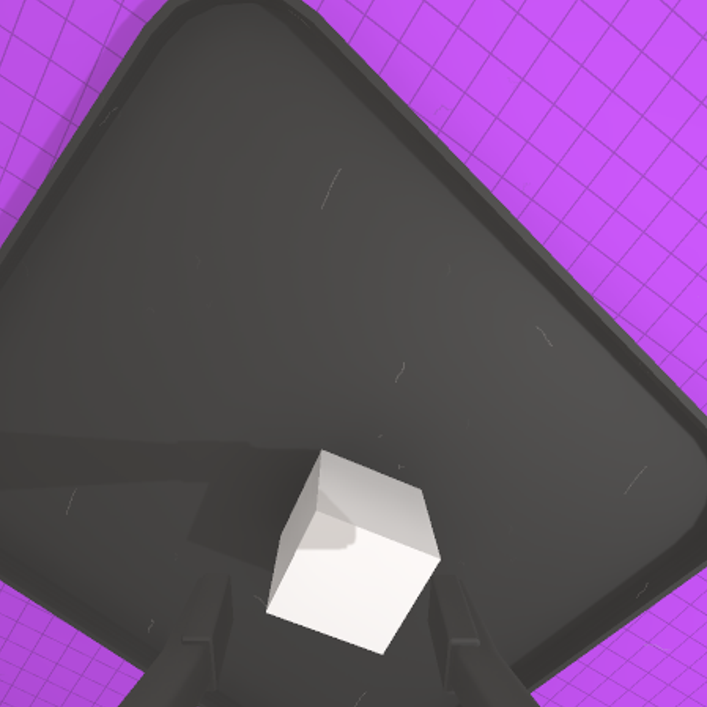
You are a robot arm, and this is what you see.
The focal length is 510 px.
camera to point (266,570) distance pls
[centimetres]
about 20.1 centimeters
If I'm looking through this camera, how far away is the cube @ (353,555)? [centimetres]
about 15.2 centimeters
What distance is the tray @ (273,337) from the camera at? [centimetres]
about 17.6 centimeters
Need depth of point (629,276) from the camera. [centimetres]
about 17.6 centimeters
